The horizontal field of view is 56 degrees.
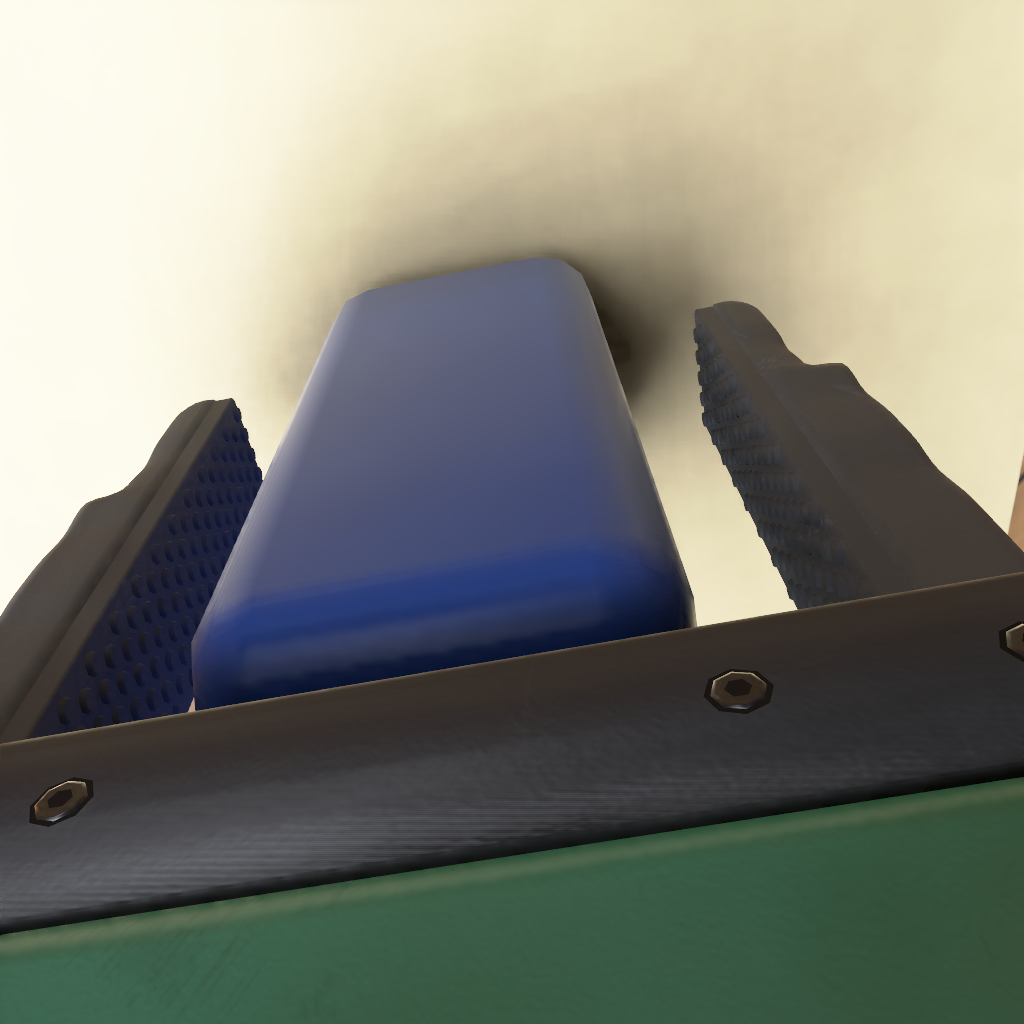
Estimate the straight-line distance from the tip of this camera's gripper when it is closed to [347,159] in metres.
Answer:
0.058

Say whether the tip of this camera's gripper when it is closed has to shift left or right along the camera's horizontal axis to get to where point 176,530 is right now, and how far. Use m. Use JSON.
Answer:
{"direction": "left", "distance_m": 0.042}

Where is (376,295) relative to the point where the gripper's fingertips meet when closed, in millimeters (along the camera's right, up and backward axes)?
(-19, 23, -6)

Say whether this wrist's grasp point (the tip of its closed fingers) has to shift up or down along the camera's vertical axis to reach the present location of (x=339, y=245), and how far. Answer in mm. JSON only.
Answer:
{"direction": "up", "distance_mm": 36}

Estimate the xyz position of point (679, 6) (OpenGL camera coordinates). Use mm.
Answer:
(31, 95, -182)

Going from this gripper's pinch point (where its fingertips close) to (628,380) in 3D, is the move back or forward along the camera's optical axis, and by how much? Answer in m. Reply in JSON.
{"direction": "forward", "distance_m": 0.032}

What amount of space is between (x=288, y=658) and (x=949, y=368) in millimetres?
178

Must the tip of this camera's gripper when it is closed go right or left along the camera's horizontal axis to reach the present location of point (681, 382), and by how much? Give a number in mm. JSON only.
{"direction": "right", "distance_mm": 45}

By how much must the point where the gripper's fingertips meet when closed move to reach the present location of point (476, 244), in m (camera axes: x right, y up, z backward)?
(0.000, 0.037, -0.017)

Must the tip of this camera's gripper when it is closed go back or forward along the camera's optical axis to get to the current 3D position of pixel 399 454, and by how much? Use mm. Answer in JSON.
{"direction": "back", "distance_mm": 63}

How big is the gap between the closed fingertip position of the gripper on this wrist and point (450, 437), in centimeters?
6.2

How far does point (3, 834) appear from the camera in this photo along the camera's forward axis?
70 millimetres

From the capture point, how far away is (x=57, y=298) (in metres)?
0.205

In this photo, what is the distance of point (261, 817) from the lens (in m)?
0.067

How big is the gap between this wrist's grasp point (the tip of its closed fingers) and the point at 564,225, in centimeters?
4.7

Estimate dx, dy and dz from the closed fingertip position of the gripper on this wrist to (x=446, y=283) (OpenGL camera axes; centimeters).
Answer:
(-0.5, 2.5, -0.4)

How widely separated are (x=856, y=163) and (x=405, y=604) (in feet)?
0.497

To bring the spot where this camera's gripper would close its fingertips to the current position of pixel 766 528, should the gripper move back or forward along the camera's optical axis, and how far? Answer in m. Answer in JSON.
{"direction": "back", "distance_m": 0.044}

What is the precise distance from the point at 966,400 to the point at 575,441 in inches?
5.65

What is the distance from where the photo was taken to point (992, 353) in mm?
216
